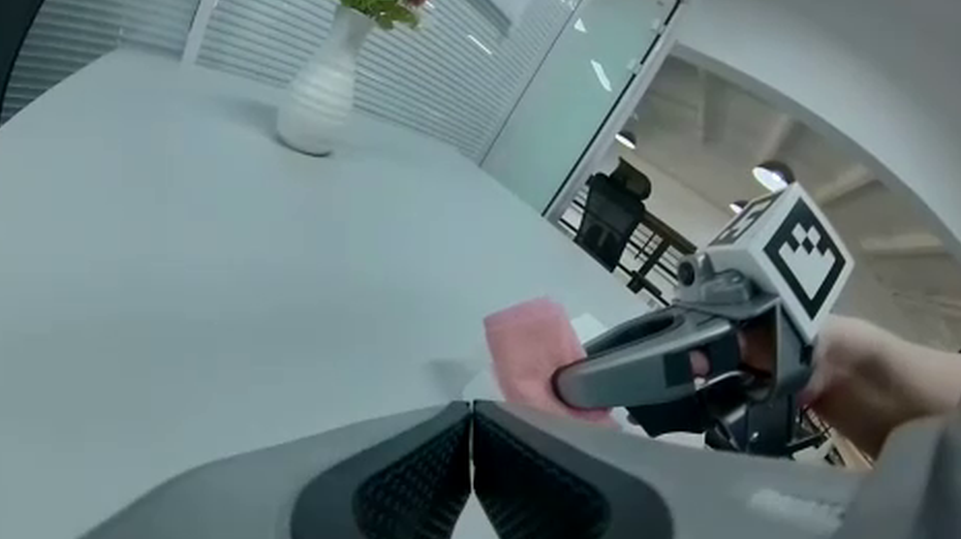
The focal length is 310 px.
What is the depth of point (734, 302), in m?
0.15
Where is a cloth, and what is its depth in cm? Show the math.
Location: (536, 350)
Edges: (500, 389), (584, 354)
Apparent size = sqrt((584 - 500)^2 + (389 - 354)^2) = 91 px
True size: about 5.5 cm
Distance from the camera = focal length * true size / apparent size = 310 * 5.5 / 91 = 18.7 cm
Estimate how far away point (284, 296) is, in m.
0.19
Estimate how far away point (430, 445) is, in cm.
7.5
